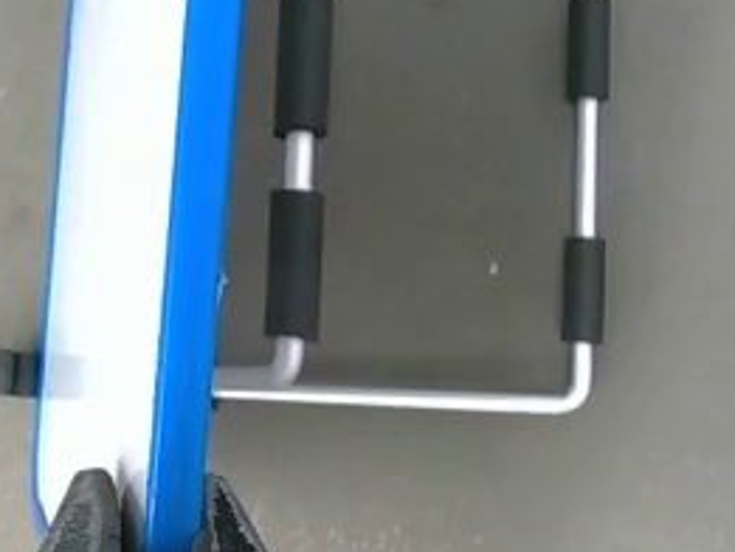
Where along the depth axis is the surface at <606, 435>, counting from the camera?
Approximately 28.9 centimeters

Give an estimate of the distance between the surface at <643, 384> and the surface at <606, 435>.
Approximately 1.5 centimeters

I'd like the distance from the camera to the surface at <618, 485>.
Approximately 28.7 centimeters

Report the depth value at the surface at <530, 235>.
Approximately 29.7 centimeters

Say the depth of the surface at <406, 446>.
Approximately 30.0 centimeters

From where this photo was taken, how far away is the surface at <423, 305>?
Approximately 30.2 centimeters

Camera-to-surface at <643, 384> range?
Approximately 28.8 centimeters

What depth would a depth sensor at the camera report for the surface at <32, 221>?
Approximately 33.1 centimeters

